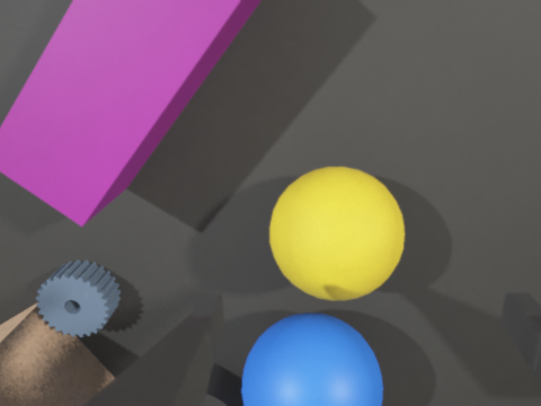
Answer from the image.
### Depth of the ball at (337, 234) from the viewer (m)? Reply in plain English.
Roughly 0.156 metres.

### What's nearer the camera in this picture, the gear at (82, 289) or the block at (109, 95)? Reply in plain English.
The block sits closer.

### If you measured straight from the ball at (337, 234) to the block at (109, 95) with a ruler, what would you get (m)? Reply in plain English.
I'd say 0.094 metres.

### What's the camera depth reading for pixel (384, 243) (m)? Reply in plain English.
Close to 0.159 metres.

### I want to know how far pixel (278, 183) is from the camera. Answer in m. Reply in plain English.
Depth: 0.207 metres.

